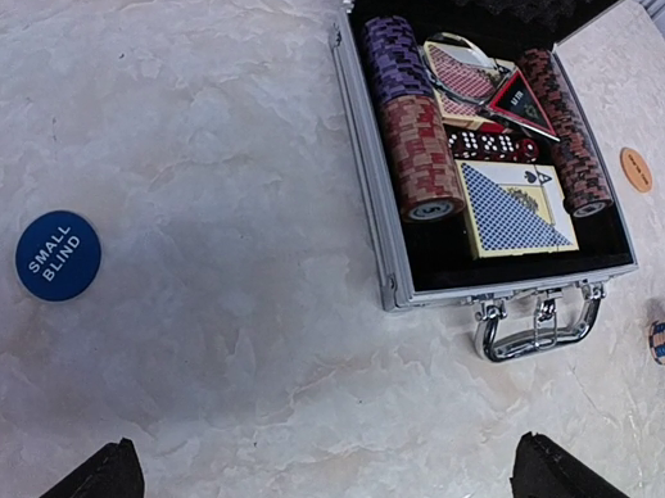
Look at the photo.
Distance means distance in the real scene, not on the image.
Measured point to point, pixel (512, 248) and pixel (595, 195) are eighty-six millimetres apart.
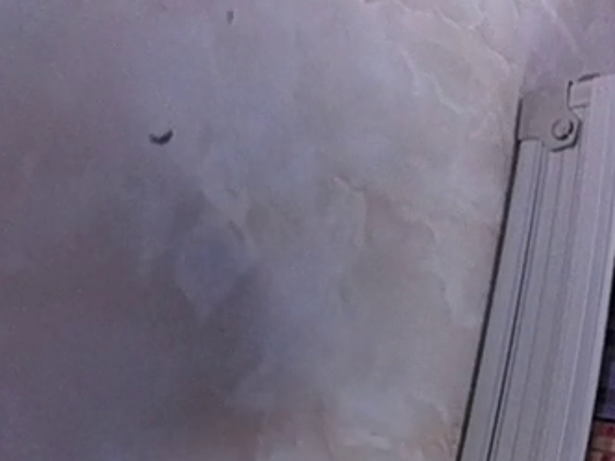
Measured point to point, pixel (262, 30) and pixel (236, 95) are fifteen millimetres apart.
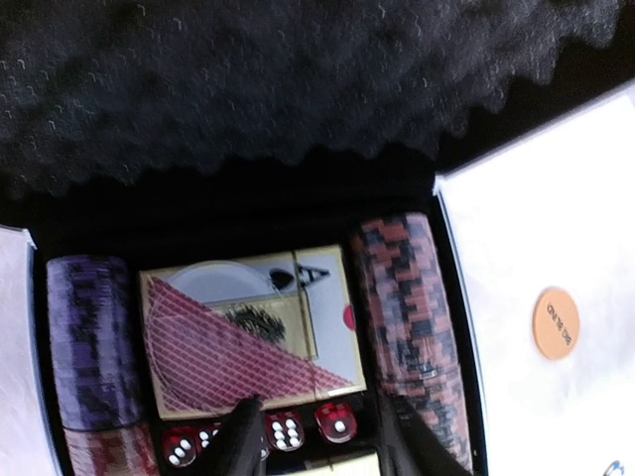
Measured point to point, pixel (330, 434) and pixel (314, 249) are eighty-three millimetres apart.
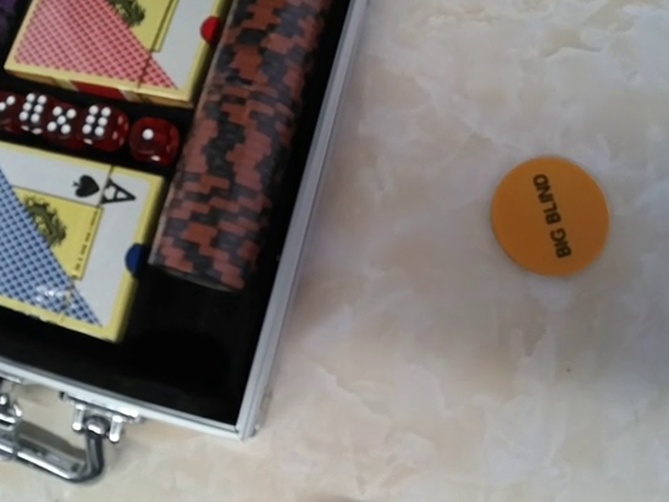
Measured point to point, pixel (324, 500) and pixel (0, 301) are one hundred forty-seven millimetres apart.
